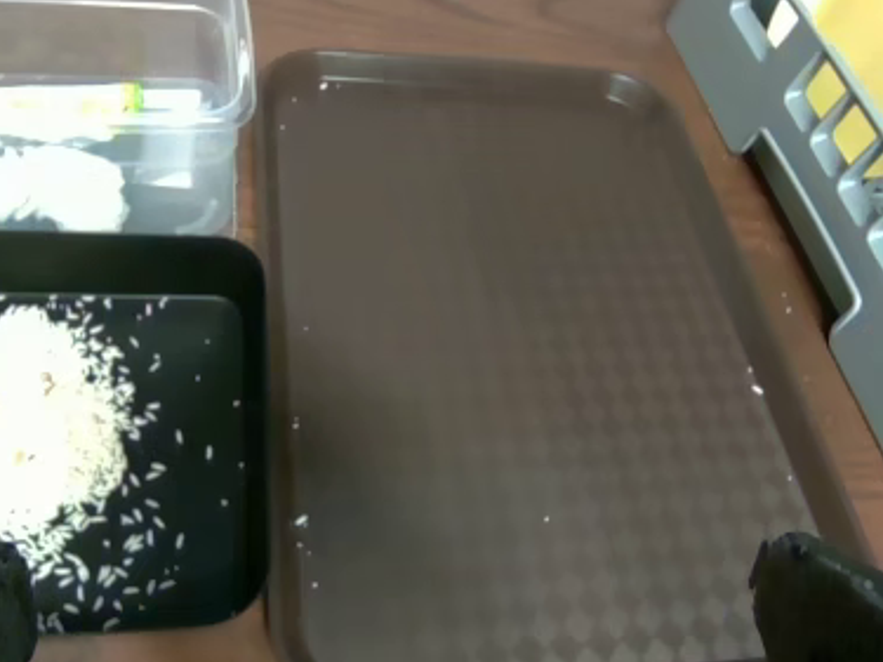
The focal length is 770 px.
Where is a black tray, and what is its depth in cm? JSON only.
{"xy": [549, 451], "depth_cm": 39.6}
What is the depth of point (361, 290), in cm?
43.0
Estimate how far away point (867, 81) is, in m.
0.50
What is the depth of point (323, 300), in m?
0.42
